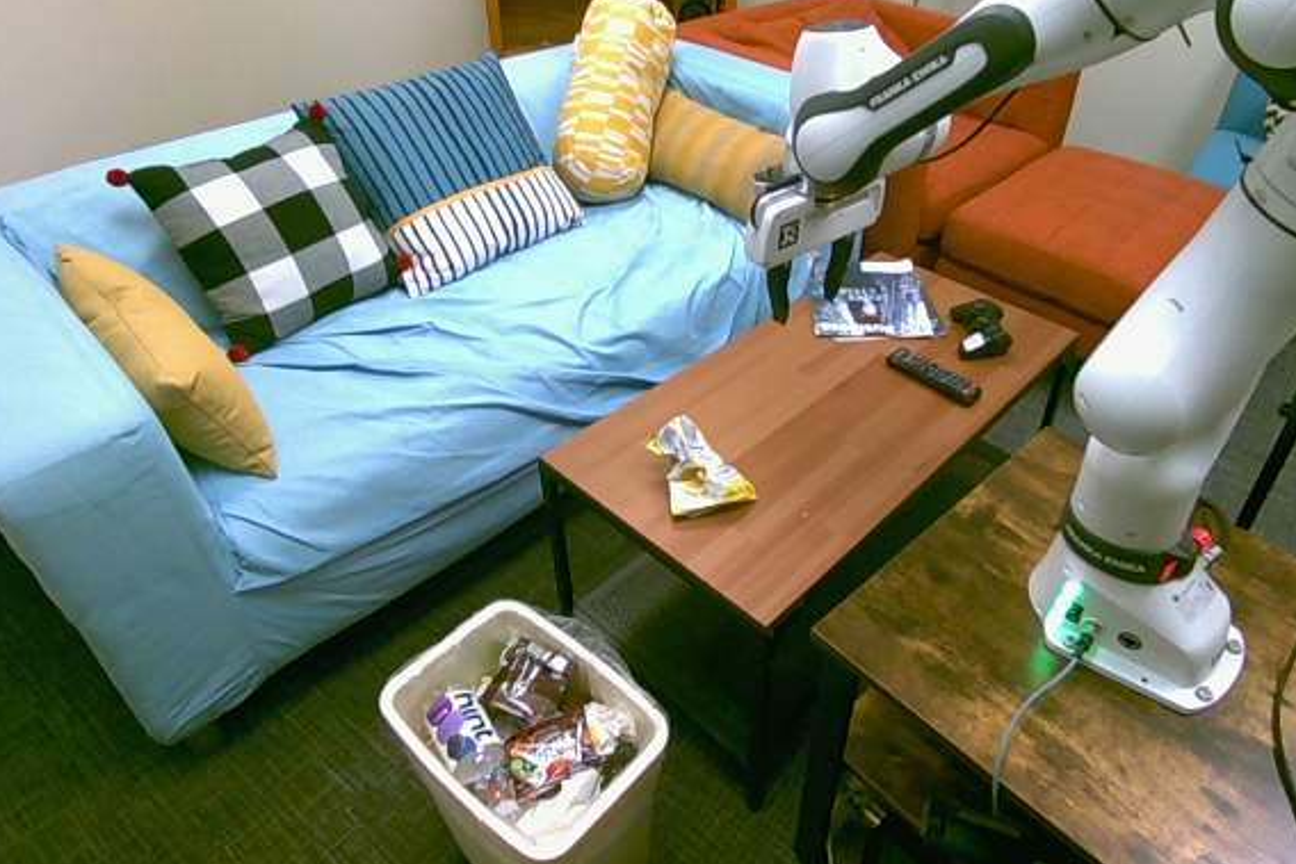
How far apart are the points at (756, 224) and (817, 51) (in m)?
0.190
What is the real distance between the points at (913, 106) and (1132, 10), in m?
0.179
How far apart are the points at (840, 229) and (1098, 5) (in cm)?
42.5
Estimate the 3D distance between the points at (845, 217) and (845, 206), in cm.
1.4
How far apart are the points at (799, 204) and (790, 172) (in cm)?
3.6
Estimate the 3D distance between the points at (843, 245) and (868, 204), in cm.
5.7
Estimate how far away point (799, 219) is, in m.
1.016
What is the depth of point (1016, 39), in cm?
71.3
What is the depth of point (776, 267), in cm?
104.6
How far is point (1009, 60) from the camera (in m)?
0.721
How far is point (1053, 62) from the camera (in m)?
0.728
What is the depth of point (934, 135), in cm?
89.9
